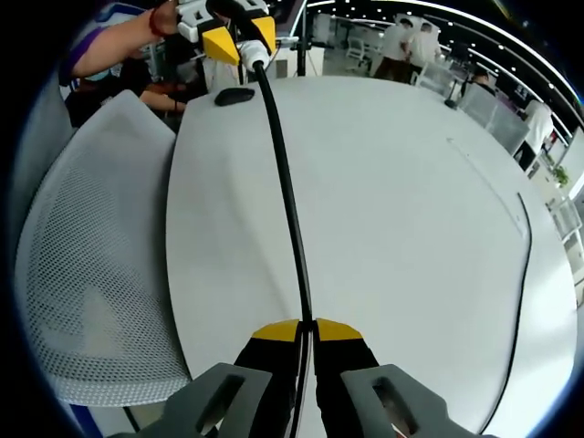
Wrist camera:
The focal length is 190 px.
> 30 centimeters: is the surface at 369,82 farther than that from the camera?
Yes
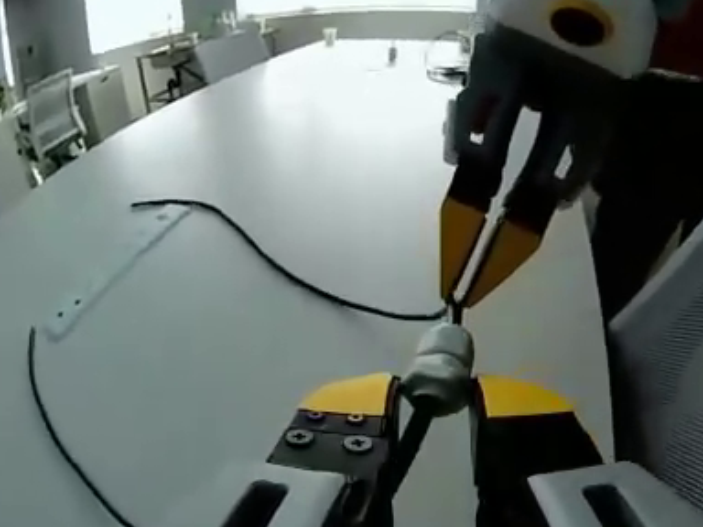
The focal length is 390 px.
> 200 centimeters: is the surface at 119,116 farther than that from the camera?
Yes
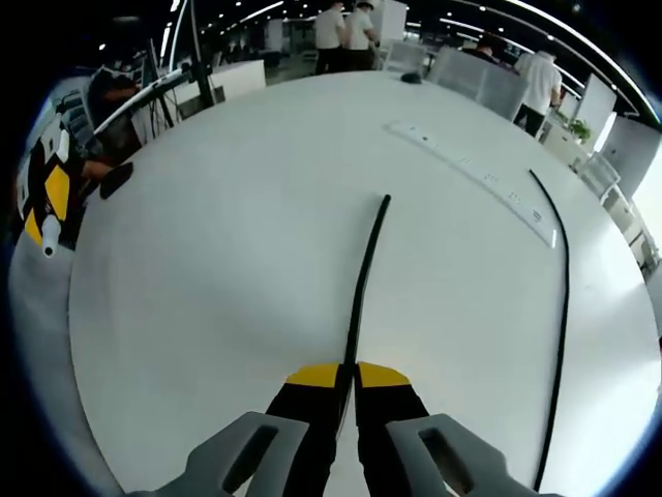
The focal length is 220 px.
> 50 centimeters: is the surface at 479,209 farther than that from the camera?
No
